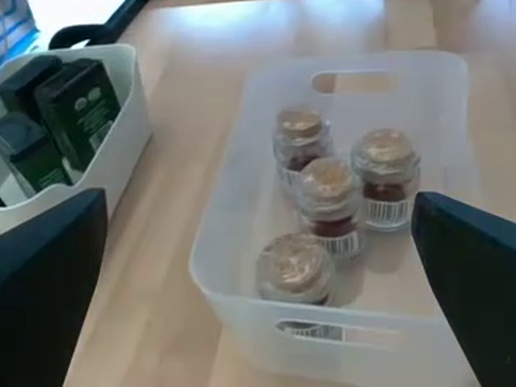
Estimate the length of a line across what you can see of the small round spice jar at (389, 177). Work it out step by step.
Real span ≈ 6.6 cm
Edges: (378, 129), (402, 228)
Span in pixels = √((402 − 378)² + (228 − 129)²) = 102 px
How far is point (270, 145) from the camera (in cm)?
36.2
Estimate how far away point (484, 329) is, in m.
0.082
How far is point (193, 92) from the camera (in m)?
0.490
